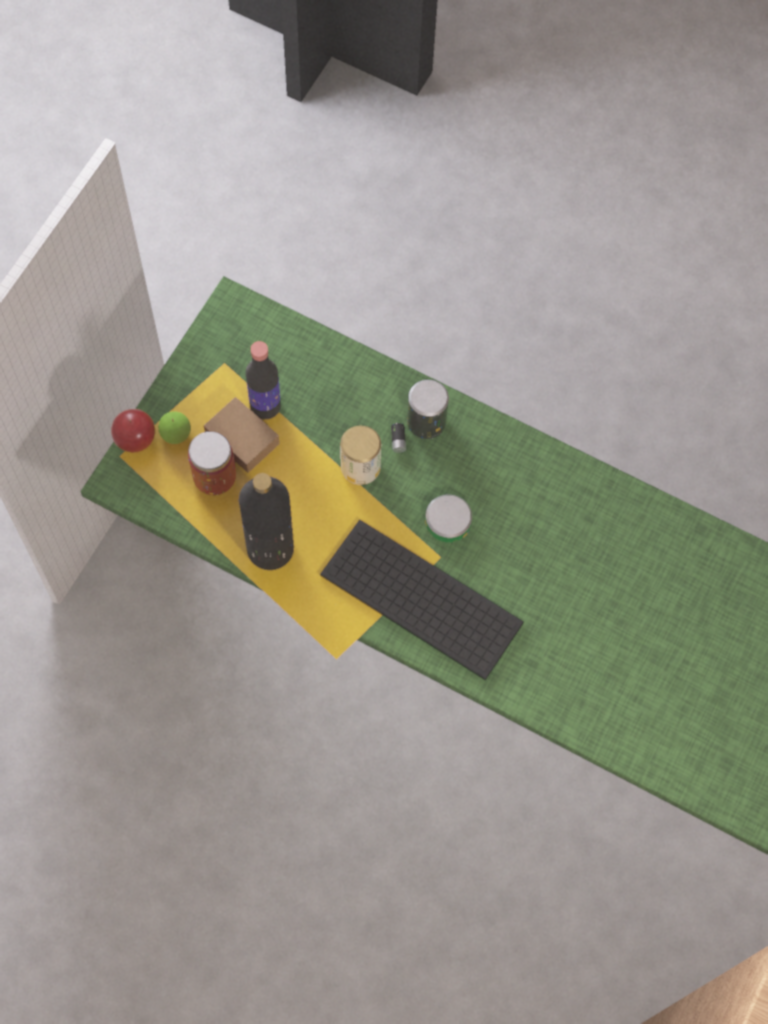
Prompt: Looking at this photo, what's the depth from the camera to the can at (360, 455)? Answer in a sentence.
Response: It's roughly 3.06 m from the lens.

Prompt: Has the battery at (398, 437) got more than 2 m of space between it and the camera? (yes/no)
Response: Yes.

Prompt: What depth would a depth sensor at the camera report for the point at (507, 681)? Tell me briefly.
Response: Looks like 3.02 m.

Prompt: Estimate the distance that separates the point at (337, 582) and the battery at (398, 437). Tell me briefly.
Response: 0.31 m

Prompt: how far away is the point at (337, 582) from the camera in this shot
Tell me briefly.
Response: Approximately 3.07 m.

